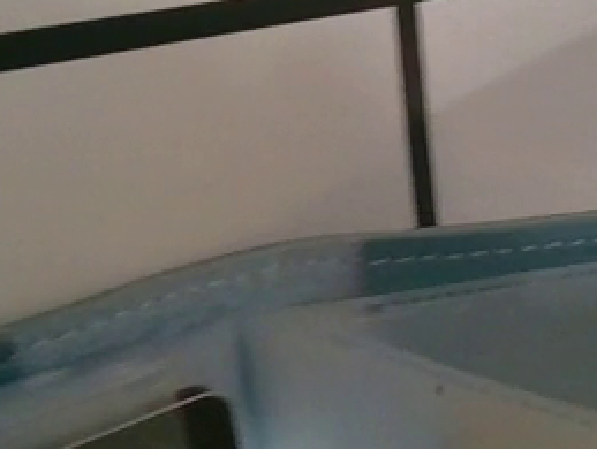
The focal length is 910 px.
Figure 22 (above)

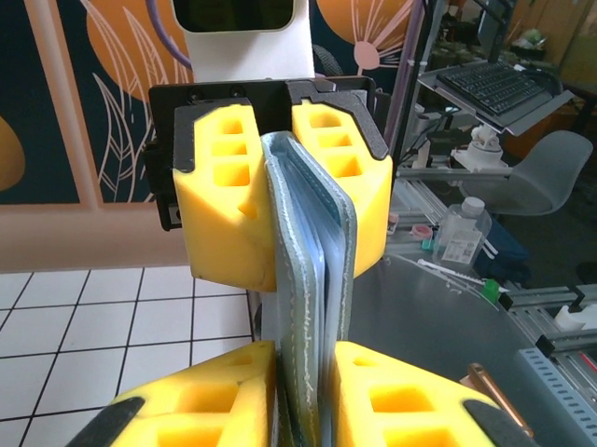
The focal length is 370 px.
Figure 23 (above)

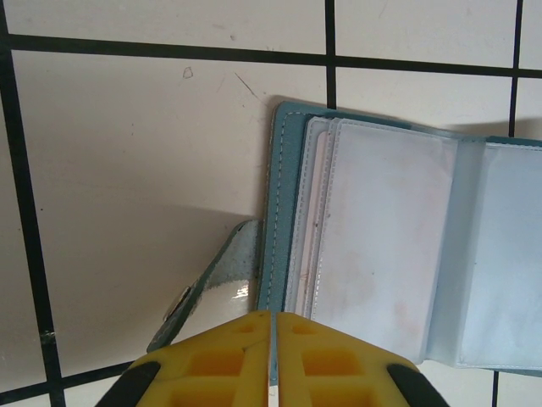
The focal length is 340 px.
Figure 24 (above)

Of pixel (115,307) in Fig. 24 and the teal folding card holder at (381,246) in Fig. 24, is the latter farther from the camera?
Yes
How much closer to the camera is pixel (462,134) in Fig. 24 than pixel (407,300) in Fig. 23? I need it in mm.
592 mm
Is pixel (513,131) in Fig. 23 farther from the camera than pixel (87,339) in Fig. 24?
Yes
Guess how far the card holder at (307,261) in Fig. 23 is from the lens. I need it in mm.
68 mm
